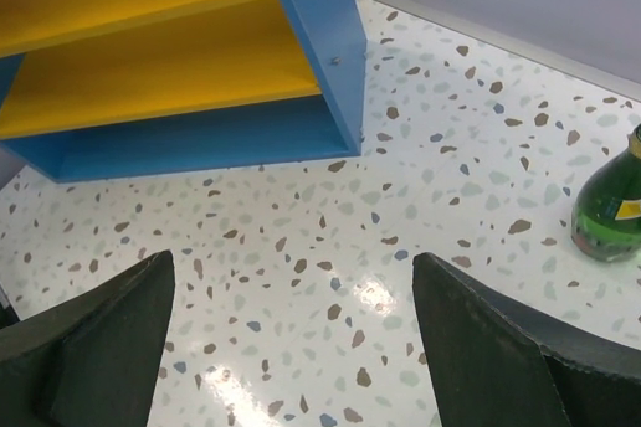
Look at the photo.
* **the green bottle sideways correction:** Right 25.9 centimetres.
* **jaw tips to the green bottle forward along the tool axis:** 16.4 centimetres.
